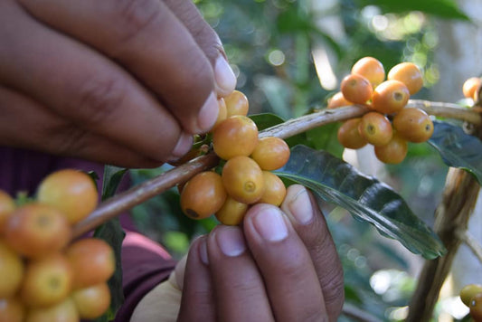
> Depth of the cluster of coffee cherry near (236,167) from the viewer?
Roughly 8.4 inches.
> quick check: the ripe coffee berry near (203,195) or the green leaf near (361,198) closer to cam?
The ripe coffee berry is in front.
> what depth is the orange coffee cherry near (37,230) at
That's 6.5 inches.
> If I'm looking through this camera, how far away is the spot at (37,24)?
It's 7.1 inches away.
> The spot at (14,170) further away than the spot at (100,65)? True or false?
True
> Is the spot at (289,269) less than 20 inches out from the lens? True or false?
True
